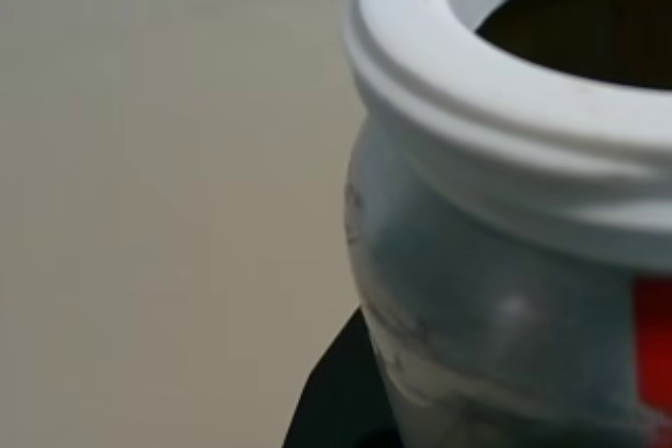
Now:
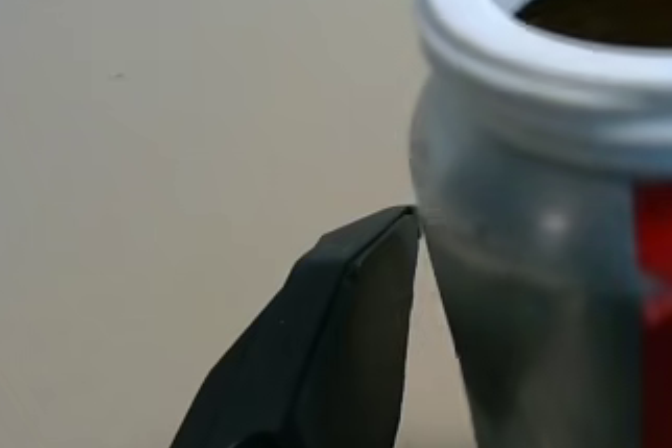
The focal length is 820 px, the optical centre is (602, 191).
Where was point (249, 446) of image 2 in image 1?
on the gripper
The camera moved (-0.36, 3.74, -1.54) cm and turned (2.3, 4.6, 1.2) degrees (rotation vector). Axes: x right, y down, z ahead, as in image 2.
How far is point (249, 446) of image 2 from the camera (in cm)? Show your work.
Same point in image 1: it moves with the camera, so can't triangulate
Estimated depth ≈ 7.5 cm
